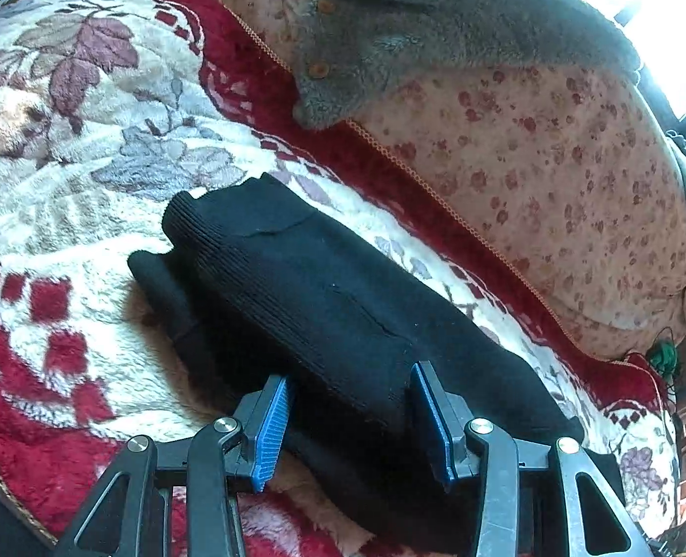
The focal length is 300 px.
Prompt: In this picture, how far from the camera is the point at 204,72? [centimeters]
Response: 28.7

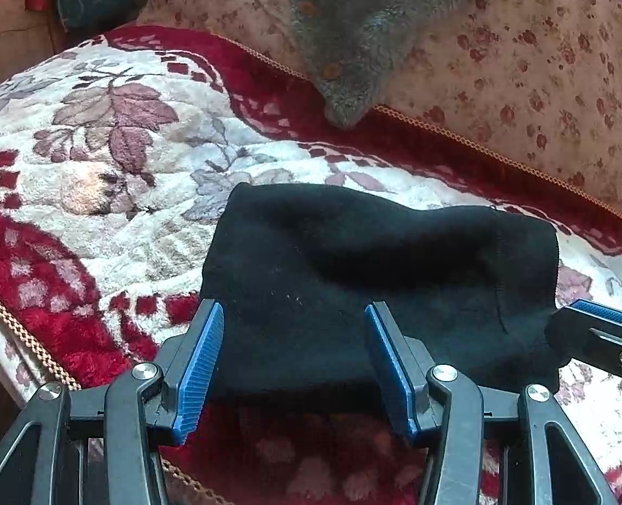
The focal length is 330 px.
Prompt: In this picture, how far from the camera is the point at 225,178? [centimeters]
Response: 36.7

